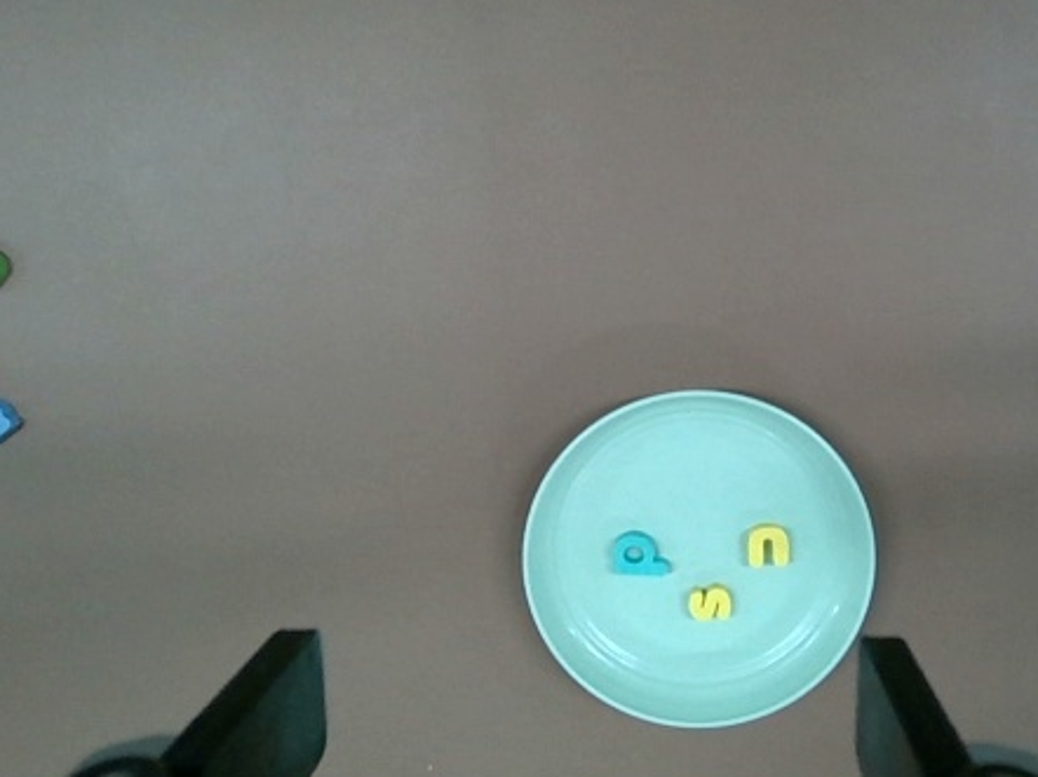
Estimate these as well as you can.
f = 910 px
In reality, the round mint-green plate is 19.8 cm wide.
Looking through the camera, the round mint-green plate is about 53.5 cm away.
